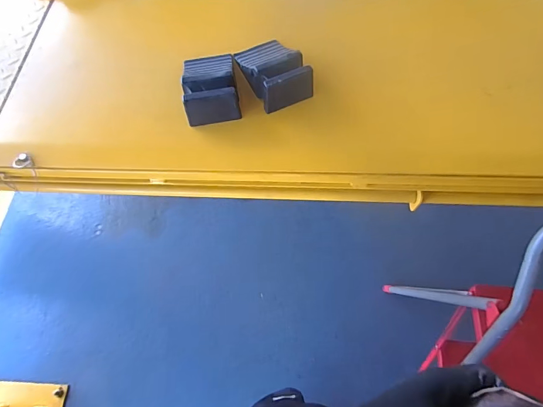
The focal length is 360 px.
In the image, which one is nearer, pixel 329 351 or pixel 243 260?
pixel 329 351

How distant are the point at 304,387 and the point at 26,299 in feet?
4.073

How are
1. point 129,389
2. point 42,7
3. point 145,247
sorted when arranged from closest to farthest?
point 42,7
point 129,389
point 145,247

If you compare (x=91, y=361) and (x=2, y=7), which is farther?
(x=91, y=361)

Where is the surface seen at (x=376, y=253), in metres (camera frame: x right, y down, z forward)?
(0.440, 0.211, 1.497)

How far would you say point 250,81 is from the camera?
0.675 metres

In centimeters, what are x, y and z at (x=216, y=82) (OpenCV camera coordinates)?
(-9.6, -21.3, 62.7)

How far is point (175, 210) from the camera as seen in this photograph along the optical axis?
5.528 ft

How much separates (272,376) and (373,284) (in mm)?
552

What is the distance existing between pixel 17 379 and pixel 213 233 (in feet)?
3.138

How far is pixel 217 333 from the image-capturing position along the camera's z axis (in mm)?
1484

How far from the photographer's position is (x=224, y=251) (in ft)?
5.283

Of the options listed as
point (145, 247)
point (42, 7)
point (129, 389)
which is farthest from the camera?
point (145, 247)

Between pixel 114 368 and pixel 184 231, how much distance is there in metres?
0.618

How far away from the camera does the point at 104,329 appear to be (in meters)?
1.485

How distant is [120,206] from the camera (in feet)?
5.579

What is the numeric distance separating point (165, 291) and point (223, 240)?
1.098ft

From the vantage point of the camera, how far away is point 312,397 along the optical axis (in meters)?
1.381

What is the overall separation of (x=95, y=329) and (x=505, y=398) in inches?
60.75

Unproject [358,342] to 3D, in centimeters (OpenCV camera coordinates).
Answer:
(35.4, 56.6, 144.7)

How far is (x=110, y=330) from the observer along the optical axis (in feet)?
4.880

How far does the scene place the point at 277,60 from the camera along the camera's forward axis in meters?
0.630
